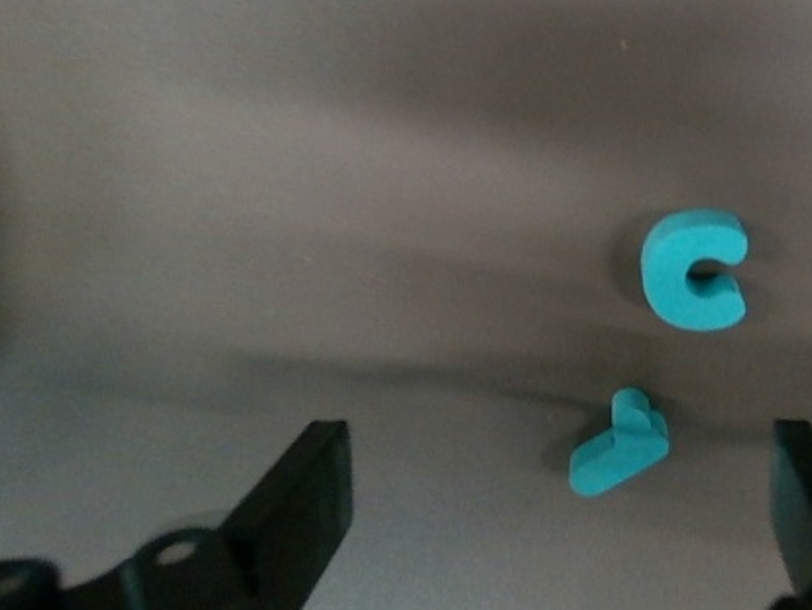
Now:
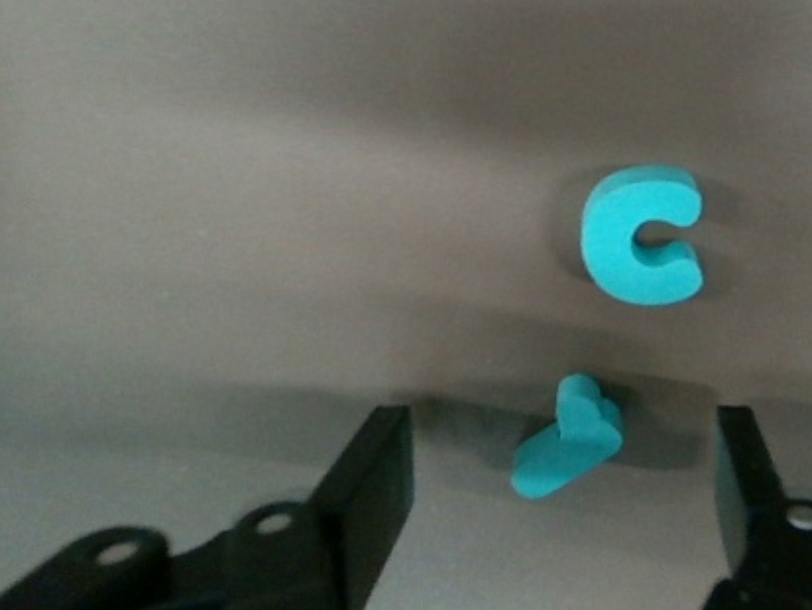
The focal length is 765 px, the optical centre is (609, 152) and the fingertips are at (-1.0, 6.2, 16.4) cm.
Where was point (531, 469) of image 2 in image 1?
[586, 470]
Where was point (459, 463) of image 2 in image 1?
[517, 454]
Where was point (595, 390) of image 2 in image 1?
[646, 403]
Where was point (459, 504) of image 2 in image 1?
[516, 492]
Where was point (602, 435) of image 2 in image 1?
[652, 442]
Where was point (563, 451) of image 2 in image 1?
[616, 455]
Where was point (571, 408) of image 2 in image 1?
[624, 418]
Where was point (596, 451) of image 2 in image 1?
[647, 456]
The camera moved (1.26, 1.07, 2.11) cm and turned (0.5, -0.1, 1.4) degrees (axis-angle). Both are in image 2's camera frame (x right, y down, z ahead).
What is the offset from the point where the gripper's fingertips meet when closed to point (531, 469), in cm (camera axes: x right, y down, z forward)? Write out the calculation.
Match in image 1: (586, 470)
Lens distortion: small
With the camera's turn undone = (586, 470) rotated by (-0.5, 0.1, -1.4) degrees = (595, 478)
Parallax in x = 595 - 531 = 64 px
Pixels from centre = 595 - 609 = -14 px
Depth = (focal length × move right - pixels from centre × move ahead) / parallax = (765 × 1.26 - (-14) × 2.11) / 64 = (963.9 - (-29.54)) / 64 = 993.44 / 64 = 15.5 cm
Right of the camera = (x - centre x) × depth / focal length = (531 - 609) × 15.5 / 765 = -1.6 cm
Down from the camera = (y - centre y) × depth / focal length = (469 - 152) × 15.5 / 765 = 6.4 cm
Offset = (right, down, depth) - fingertips = (-1.6, 6.4, 15.5) - (-1.0, 6.2, 16.4) = (-0.6, 0.2, -0.9) cm
Between the fingers? yes
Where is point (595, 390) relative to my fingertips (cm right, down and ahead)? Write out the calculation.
Match in image 1: (646, 403)
Lens distortion: small
With the camera's turn undone = (646, 403) rotated by (-0.5, 0.1, -1.4) degrees = (654, 409)
Parallax in x = 654 - 595 = 59 px
Pixels from centre = 654 - 609 = 45 px
Depth = (focal length × move right - pixels from centre × move ahead) / parallax = (765 × 1.26 - 45 × 2.11) / 59 = (963.9 - 94.95) / 59 = 868.95 / 59 = 14.7 cm
Right of the camera = (x - centre x) × depth / focal length = (595 - 609) × 14.7 / 765 = -0.3 cm
Down from the camera = (y - centre y) × depth / focal length = (390 - 152) × 14.7 / 765 = 4.6 cm
Offset = (right, down, depth) - fingertips = (-0.3, 4.6, 14.7) - (-1.0, 6.2, 16.4) = (0.7, -1.6, -1.7) cm
Between the fingers? maybe
